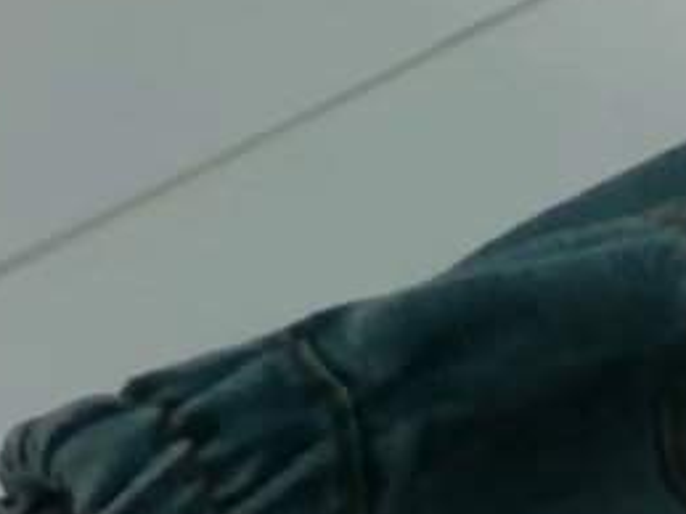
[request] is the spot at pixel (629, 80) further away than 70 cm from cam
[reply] no
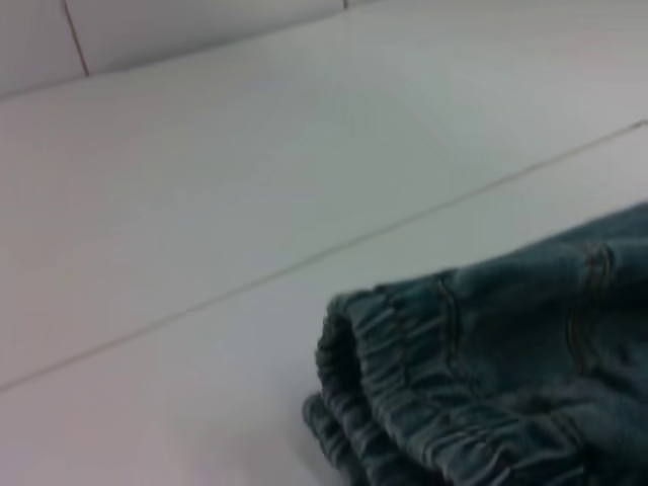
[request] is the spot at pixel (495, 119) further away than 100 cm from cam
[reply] no
